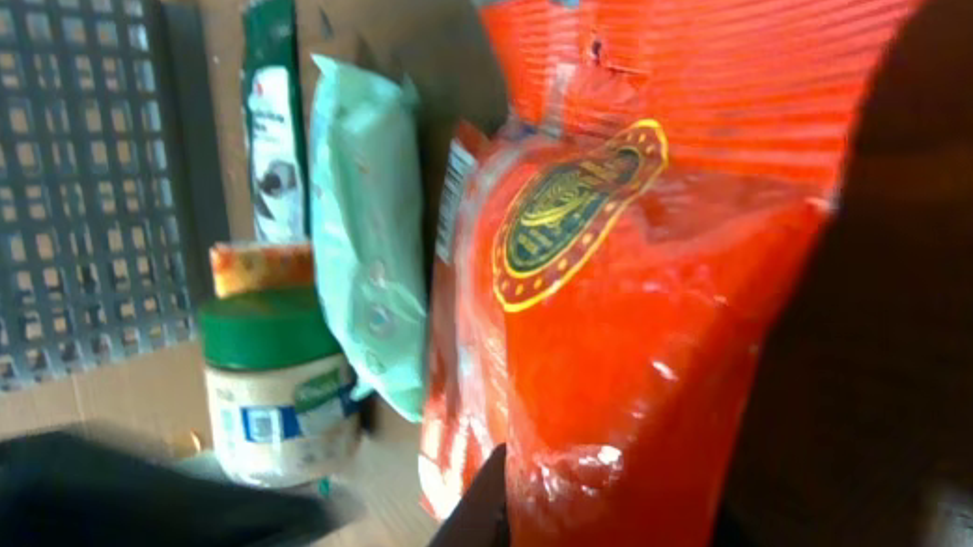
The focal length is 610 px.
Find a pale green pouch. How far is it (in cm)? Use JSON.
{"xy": [365, 170], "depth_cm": 20.2}
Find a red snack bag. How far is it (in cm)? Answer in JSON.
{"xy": [688, 62], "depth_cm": 10.2}
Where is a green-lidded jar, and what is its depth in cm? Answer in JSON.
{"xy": [277, 385], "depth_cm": 26.8}
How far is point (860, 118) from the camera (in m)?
0.086
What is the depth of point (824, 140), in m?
0.087
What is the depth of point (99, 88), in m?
0.530
